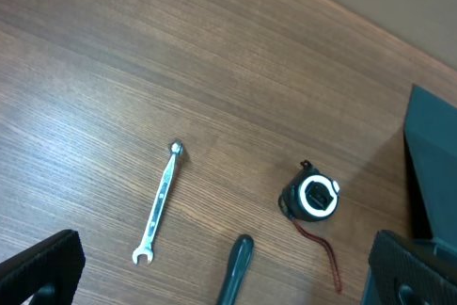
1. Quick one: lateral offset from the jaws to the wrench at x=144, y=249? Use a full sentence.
In the left-right direction, the wrench at x=144, y=249 is displaced from the claw by 8.4 cm left.
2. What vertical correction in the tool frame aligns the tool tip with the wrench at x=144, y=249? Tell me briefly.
It's 16.3 cm down in the gripper's frame.
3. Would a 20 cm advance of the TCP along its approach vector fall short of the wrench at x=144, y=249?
no
